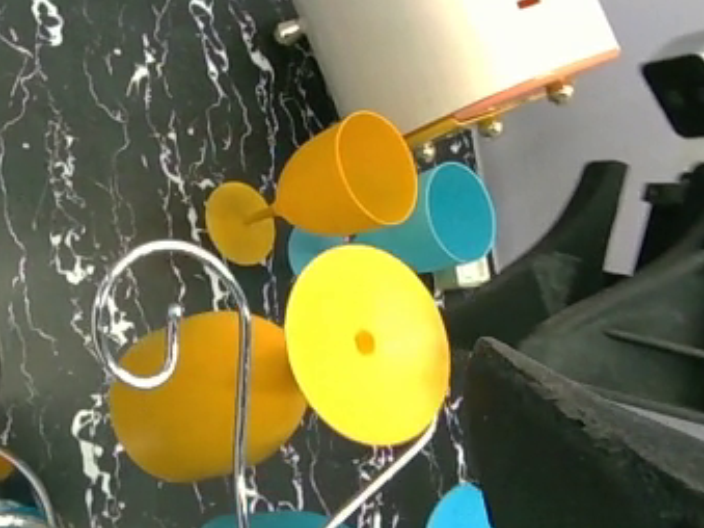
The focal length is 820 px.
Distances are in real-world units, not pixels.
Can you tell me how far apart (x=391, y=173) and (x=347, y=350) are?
334 mm

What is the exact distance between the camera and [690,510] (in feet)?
0.267

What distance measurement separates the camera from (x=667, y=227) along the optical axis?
1.206 feet

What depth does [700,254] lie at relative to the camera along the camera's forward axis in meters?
0.303

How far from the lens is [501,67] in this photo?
0.636m

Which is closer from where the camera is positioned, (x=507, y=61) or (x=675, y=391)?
(x=675, y=391)

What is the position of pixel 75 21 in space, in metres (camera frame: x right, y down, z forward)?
(-0.221, -0.195, 0.627)

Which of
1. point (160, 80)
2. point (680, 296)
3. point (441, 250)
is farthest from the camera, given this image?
point (160, 80)

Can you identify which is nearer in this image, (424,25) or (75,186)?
(75,186)

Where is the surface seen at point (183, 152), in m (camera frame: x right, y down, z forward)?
(-0.142, -0.094, 0.677)

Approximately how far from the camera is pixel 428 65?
651 mm

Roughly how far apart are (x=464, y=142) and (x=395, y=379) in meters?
0.699

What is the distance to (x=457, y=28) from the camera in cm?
63.7

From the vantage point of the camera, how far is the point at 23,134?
0.575 metres

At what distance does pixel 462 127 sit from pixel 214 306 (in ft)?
0.817

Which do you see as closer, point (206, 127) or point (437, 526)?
point (437, 526)

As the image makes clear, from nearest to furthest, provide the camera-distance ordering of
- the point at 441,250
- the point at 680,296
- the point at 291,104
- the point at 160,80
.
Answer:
1. the point at 680,296
2. the point at 441,250
3. the point at 160,80
4. the point at 291,104

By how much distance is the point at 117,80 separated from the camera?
2.112ft

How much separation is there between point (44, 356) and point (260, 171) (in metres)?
0.270

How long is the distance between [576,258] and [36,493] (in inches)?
14.36

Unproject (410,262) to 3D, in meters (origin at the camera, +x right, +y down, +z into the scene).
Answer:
(0.044, -0.001, 0.659)

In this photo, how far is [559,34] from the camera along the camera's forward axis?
65.1 centimetres

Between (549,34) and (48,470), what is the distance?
0.490 meters
